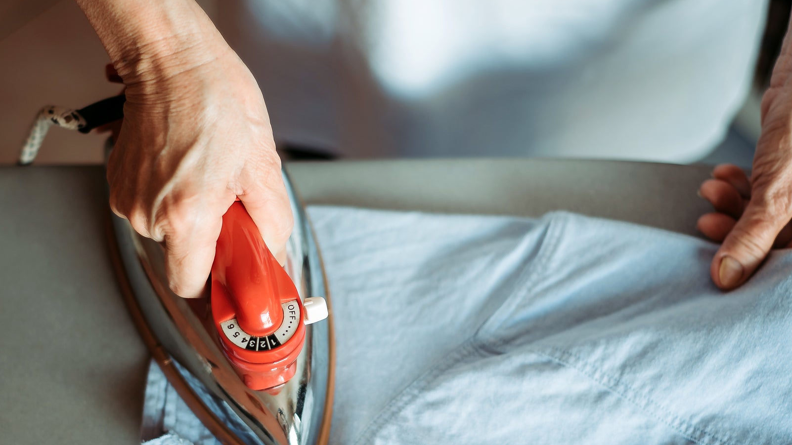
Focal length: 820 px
- What's the camera's distance to the red iron handle at (248, 272)? A rough figure will do. Write numbers in words.
- Thirty-six centimetres.
